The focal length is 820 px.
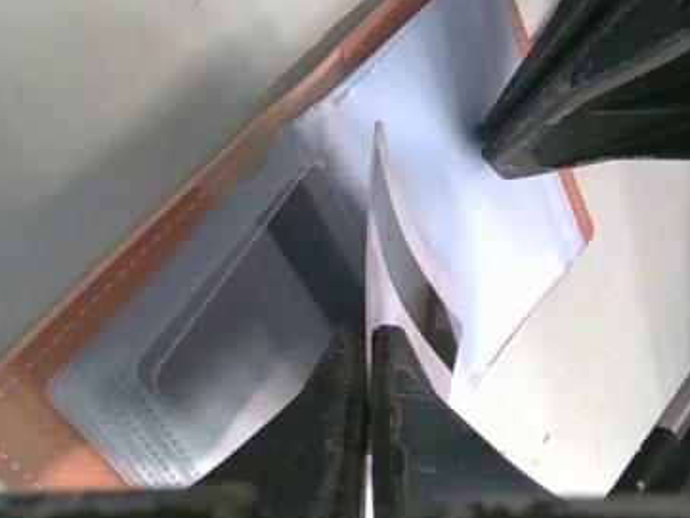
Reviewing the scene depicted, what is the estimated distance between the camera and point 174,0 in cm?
14.5

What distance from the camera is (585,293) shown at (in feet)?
0.886

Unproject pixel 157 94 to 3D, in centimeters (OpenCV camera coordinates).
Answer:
(-3.3, -2.9, 14.6)

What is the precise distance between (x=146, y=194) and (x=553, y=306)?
151mm

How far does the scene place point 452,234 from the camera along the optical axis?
0.668ft

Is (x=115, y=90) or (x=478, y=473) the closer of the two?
(x=478, y=473)

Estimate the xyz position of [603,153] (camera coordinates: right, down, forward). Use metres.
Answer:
(0.060, -0.024, 0.188)

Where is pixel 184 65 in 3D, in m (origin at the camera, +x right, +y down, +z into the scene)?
(-0.029, -0.035, 0.149)

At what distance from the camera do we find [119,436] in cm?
14.0

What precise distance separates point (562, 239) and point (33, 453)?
164 millimetres

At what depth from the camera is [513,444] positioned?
25.3cm

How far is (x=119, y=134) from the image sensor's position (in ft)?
0.466

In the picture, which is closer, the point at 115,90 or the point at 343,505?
the point at 343,505

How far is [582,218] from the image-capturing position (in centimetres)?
25.5

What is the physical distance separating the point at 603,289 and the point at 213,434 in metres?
0.173

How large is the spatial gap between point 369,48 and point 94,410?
92mm

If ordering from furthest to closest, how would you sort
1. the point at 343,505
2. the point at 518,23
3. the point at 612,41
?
1. the point at 518,23
2. the point at 612,41
3. the point at 343,505

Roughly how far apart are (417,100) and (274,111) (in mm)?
38

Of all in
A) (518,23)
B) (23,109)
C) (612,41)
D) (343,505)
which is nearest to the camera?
(343,505)

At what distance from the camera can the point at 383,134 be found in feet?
0.580

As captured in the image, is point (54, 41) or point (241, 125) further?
point (241, 125)

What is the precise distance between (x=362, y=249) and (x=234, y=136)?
0.115ft

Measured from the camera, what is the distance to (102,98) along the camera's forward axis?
0.455 feet
